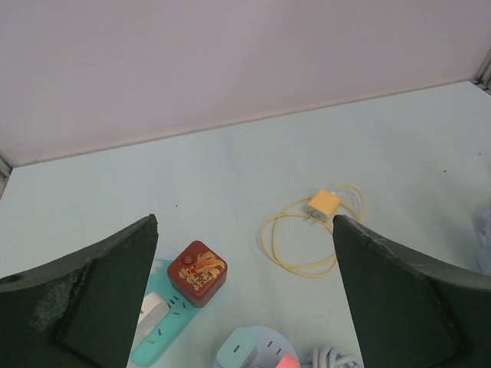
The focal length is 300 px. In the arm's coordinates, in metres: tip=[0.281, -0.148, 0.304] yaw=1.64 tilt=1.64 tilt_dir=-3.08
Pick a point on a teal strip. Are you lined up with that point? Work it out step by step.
Teal strip: pixel (165, 327)
Spot straight below the gripper: (257, 354)
Offset right in the picture: about -0.114 m
Offset up in the picture: about 0.038 m
Picture right, in the arm's axes = (cos(yaw), sin(yaw)) = (cos(1.64), sin(1.64)) = (-0.069, 0.998)
Picture up, in the arm's axes = (-sin(yaw), cos(yaw)) = (-0.998, -0.069)
Move = offset right * picture right + offset up * picture up = -0.114 * (-0.069, 0.998) + 0.038 * (-0.998, -0.069) = (-0.030, -0.116) m
Goal = tip + move = (0.281, -0.148) + (-0.030, -0.116) = (0.251, -0.264) m
Length of the move = sqrt((-0.030)^2 + (-0.116)^2) = 0.120 m
Lined up (within 0.02 m)? 0.120 >= 0.02, so no
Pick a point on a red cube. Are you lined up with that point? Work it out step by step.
Red cube: pixel (197, 273)
Spot straight below the gripper: (257, 354)
Offset right in the picture: about -0.068 m
Offset up in the picture: about 0.079 m
Picture right, in the arm's axes = (cos(yaw), sin(yaw)) = (cos(1.64), sin(1.64)) = (-0.069, 0.998)
Picture up, in the arm's axes = (-sin(yaw), cos(yaw)) = (-0.998, -0.069)
Move = offset right * picture right + offset up * picture up = -0.068 * (-0.069, 0.998) + 0.079 * (-0.998, -0.069) = (-0.074, -0.073) m
Goal = tip + move = (0.281, -0.148) + (-0.074, -0.073) = (0.207, -0.221) m
Length of the move = sqrt((-0.074)^2 + (-0.073)^2) = 0.104 m
Lined up (within 0.02 m)? 0.104 >= 0.02, so no
